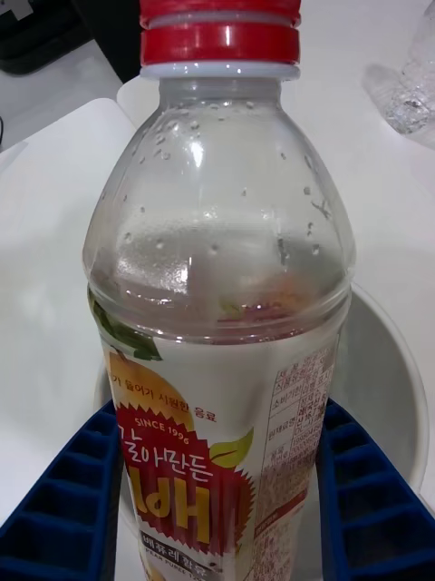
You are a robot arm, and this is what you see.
Is the gap between the camera and the surface at (79,290) smaller than 1200 millimeters? Yes or no?
Yes.
depth from camera for the surface at (98,113)
Use mm.
625 millimeters.
between the surface at (47,112) and the surface at (362,273) which is further from camera
The surface at (47,112).
Find the depth of the surface at (54,120). Use mm.
1730 millimeters.
depth of the surface at (111,12)
Use mm.
816 millimeters.
If you measured straight from the surface at (98,113) to the surface at (23,81) with a ruler, what would you get in mm?
1668 millimeters.
How far is the surface at (79,290) located from the surface at (111,12) in mm?
716 millimeters.
Length of the straight line joining the surface at (362,273) and the surface at (54,120) in mm?
1790 millimeters.
